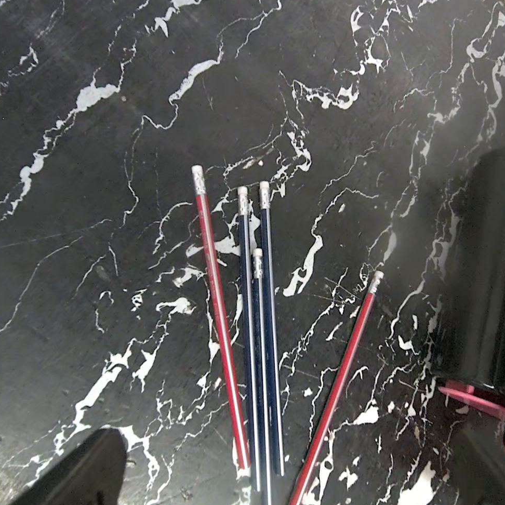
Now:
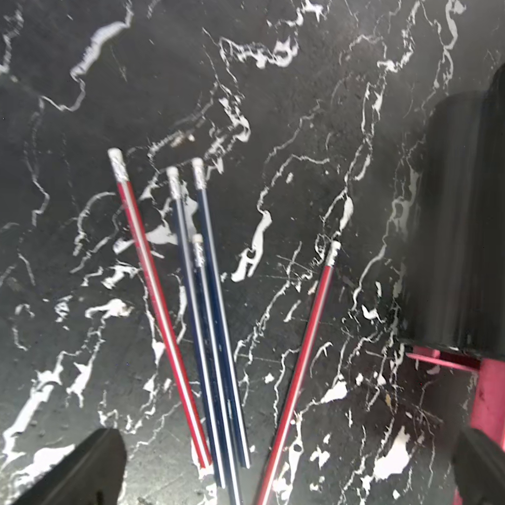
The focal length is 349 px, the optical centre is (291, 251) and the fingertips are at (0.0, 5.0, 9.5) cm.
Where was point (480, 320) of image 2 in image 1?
out of view
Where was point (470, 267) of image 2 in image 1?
out of view
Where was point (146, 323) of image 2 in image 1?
[205, 323]
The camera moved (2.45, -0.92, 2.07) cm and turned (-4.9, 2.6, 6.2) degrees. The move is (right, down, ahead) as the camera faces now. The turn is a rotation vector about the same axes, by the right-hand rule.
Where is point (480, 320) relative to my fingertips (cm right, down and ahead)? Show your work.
Same point in image 1: out of view, so can't triangulate
Depth ≈ 20.2 cm
Right of the camera ≈ 11.0 cm
Down from the camera ≈ 3.8 cm
Offset = (right, down, depth) - fingertips = (11.0, 3.8, 20.2) - (0.0, 5.0, 9.5) = (11.0, -1.2, 10.7) cm
Between the fingers? no
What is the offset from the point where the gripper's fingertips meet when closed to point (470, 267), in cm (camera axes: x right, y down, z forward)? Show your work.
Same point in image 1: out of view, so can't triangulate
Depth ≈ 21.5 cm
Right of the camera = (x - centre x) × depth / focal length = (470 - 291) × 21.5 / 349 = 11.0 cm
Down from the camera = (y - centre y) × depth / focal length = (267 - 251) × 21.5 / 349 = 1.0 cm
Offset = (right, down, depth) - fingertips = (11.0, 1.0, 21.5) - (0.0, 5.0, 9.5) = (11.0, -4.0, 12.0) cm
Between the fingers? no
